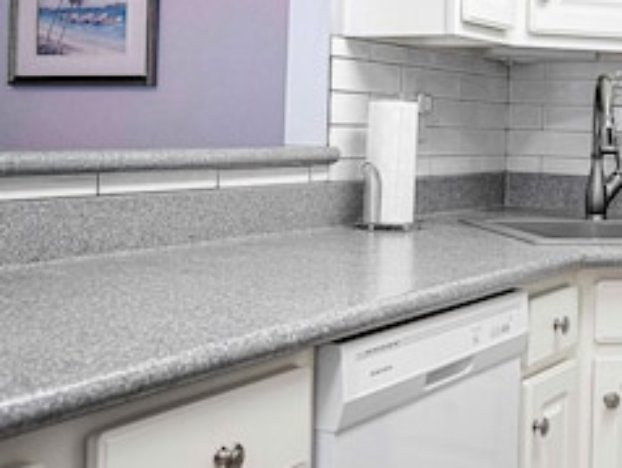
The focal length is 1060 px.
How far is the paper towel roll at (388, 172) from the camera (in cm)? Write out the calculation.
Endpoints: (393, 98), (387, 229)
Physical size ≈ 31.3 cm
Apparent size = √((393 - 387)² + (229 - 98)²) = 131 px
Distance from the camera = focal length × physical size / apparent size = 1060 × 31.3 / 131 = 253.3 cm
